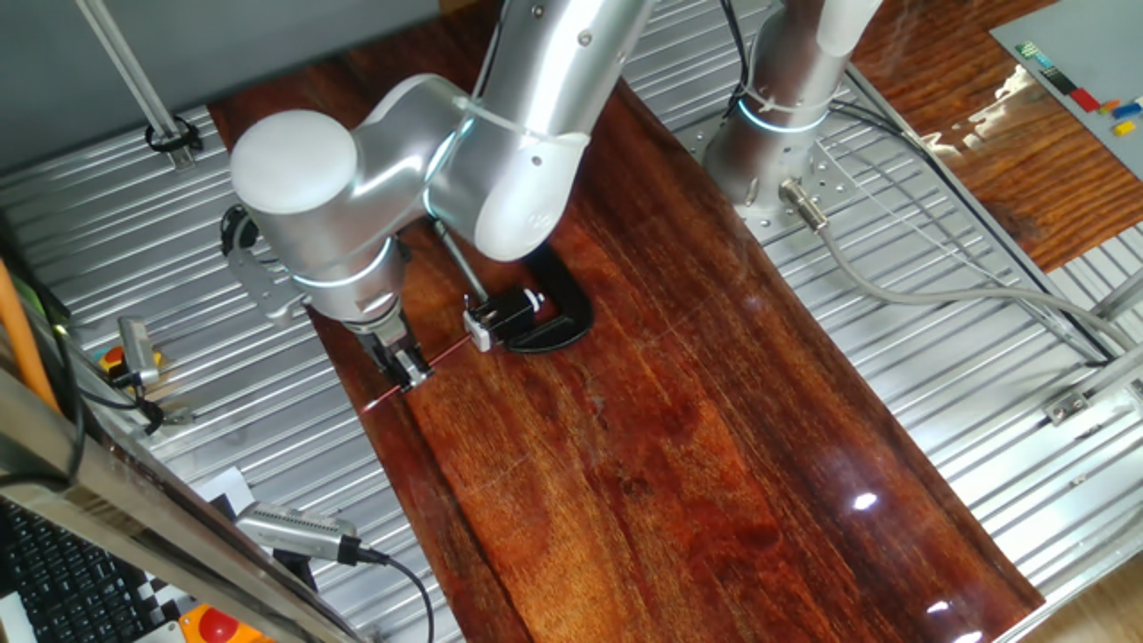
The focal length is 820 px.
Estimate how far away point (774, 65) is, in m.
1.001
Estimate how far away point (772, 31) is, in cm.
98.3
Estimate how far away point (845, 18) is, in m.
0.900
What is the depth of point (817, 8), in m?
0.898
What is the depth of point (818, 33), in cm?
92.9
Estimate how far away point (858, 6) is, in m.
0.893
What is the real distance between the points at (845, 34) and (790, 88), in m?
0.097
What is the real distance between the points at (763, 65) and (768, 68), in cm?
0.9
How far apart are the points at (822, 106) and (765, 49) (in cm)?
11.5
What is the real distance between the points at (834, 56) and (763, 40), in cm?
8.9
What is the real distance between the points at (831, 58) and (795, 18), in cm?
7.0
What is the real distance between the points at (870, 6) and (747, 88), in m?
0.187
